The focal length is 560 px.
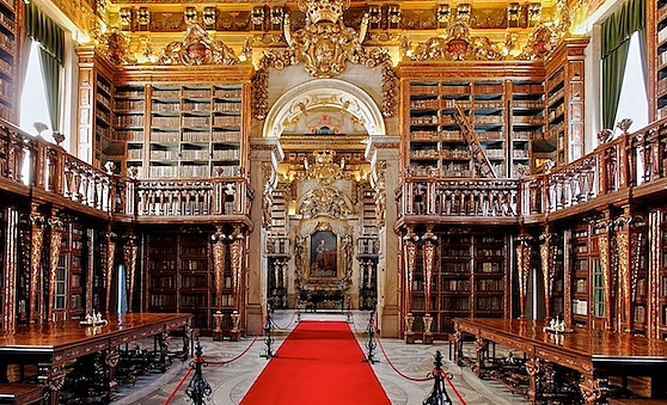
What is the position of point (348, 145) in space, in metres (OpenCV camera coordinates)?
(0.47, -1.93, 19.24)

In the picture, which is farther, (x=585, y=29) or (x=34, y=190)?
(x=585, y=29)

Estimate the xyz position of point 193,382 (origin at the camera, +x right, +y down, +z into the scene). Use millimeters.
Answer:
(-1014, 1302, 3919)

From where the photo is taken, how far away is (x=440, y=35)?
43.4ft

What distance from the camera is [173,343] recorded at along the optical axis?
10044 mm

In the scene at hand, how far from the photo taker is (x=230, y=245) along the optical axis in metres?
11.2

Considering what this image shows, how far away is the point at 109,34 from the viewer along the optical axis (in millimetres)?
12185

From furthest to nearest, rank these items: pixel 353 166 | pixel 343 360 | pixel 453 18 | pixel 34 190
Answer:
pixel 353 166 → pixel 453 18 → pixel 343 360 → pixel 34 190

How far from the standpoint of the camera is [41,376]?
13.1 feet

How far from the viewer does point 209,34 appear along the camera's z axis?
12.9 meters

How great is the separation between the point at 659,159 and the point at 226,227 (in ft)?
23.7

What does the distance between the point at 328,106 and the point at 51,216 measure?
26.0 feet

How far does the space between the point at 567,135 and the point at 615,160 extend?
11.8ft

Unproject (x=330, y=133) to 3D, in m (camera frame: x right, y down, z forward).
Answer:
(-0.14, -2.29, 18.79)

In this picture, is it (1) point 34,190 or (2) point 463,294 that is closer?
(1) point 34,190

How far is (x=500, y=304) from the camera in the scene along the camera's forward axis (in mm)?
11353

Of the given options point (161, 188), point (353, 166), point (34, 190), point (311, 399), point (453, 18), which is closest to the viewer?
point (311, 399)

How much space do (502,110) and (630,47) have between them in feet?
8.73

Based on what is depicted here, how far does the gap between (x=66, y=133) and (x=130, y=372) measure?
628 centimetres

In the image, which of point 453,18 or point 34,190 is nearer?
point 34,190

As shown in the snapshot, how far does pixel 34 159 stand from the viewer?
707cm

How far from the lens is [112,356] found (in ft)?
17.4

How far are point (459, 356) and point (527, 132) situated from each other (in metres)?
6.09
